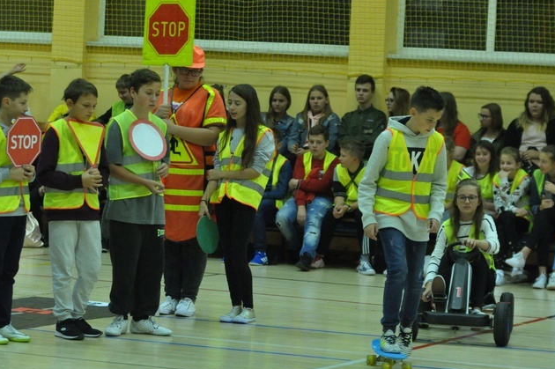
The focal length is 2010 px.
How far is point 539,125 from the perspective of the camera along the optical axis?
23.1m

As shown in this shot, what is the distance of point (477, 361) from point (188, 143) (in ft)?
10.3

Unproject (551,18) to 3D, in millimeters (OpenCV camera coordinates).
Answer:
(3486, -2115, 25509)

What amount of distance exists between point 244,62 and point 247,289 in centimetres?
1320

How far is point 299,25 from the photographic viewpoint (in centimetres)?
2697

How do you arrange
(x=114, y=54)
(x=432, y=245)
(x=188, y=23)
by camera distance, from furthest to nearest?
(x=114, y=54) > (x=432, y=245) > (x=188, y=23)

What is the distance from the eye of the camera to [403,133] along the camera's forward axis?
1142 centimetres

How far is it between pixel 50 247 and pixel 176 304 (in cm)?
256

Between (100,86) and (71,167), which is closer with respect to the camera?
(71,167)

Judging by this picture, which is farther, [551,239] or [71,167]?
[551,239]

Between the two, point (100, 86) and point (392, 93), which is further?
point (100, 86)

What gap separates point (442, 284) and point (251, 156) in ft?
5.29

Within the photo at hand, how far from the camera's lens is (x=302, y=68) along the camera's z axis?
2675 cm

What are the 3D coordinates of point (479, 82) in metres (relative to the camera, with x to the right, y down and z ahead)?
(2.57, -1.30, 25.55)

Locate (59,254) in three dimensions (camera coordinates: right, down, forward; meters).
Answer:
(-1.30, 0.41, 11.97)

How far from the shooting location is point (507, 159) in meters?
21.9

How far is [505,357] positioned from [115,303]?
2438 millimetres

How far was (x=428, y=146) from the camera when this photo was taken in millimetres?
11448

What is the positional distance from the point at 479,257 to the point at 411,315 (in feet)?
7.53

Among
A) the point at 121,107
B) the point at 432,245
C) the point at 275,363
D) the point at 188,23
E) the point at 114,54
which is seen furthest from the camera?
the point at 114,54

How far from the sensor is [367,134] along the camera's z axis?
23706 millimetres

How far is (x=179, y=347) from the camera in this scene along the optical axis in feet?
39.6

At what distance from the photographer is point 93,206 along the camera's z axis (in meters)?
12.1
